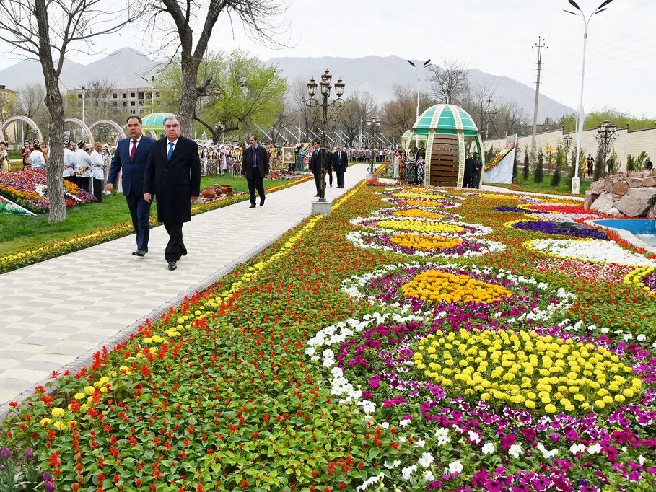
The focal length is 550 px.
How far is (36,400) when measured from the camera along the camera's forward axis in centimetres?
355

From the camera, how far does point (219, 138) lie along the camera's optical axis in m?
47.9

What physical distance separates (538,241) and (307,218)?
17.9 feet

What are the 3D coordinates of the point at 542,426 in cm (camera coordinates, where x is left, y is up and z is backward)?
(-142, -120, -367)

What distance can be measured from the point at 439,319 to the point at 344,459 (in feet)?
9.06

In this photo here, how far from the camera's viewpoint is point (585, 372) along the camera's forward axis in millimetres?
4331

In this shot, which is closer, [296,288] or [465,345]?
[465,345]

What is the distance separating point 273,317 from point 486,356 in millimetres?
2091

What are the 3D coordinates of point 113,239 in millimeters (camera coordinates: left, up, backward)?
(3914, 112, -10136)

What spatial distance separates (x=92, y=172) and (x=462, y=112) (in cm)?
1893

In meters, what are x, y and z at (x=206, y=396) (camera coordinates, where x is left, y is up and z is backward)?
(0.83, -1.02, -3.78)

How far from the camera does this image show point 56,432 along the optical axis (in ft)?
10.8

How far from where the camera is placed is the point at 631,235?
38.2ft

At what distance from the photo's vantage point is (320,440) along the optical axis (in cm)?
335

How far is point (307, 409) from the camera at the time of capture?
3711mm

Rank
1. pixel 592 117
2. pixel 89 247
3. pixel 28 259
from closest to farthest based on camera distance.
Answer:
1. pixel 28 259
2. pixel 89 247
3. pixel 592 117

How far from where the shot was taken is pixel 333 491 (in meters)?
2.99

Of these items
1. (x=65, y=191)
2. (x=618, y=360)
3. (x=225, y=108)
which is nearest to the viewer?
(x=618, y=360)

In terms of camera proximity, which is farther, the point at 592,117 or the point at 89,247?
the point at 592,117

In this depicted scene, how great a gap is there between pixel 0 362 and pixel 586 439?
426cm

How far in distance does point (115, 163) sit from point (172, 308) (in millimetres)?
3984

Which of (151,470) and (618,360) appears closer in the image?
(151,470)

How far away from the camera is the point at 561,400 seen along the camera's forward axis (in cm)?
391
